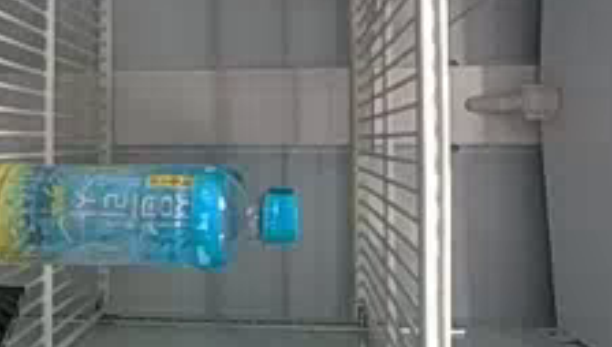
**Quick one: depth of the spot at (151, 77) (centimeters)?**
Around 64.2 centimeters.

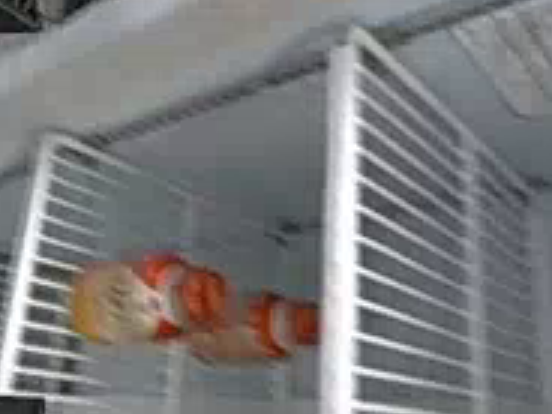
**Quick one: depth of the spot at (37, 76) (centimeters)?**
Around 46.9 centimeters.

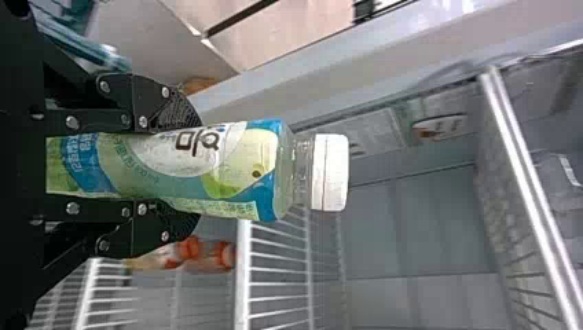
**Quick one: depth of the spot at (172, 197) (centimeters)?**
Around 14.7 centimeters.

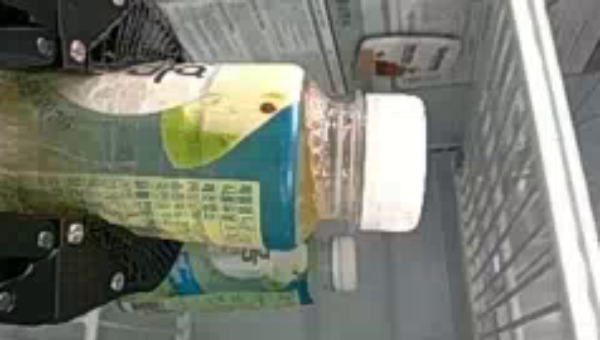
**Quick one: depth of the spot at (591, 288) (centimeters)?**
Around 18.1 centimeters.

